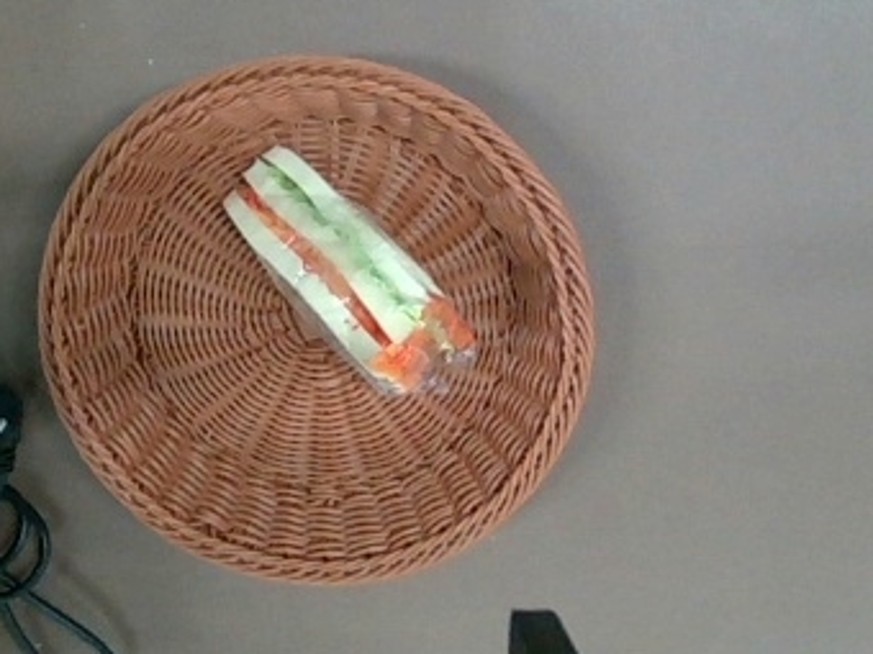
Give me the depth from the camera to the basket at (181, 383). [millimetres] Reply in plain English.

In camera coordinates, the basket at (181, 383) has a depth of 582mm.

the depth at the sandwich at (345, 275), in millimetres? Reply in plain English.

Relative to the camera, the sandwich at (345, 275) sits at a depth of 464mm.

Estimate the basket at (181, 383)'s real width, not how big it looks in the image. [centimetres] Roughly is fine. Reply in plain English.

The true width of the basket at (181, 383) is 29cm.

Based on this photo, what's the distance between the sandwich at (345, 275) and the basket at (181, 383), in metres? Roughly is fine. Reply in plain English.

The real-world distance between the sandwich at (345, 275) and the basket at (181, 383) is approximately 0.17m.

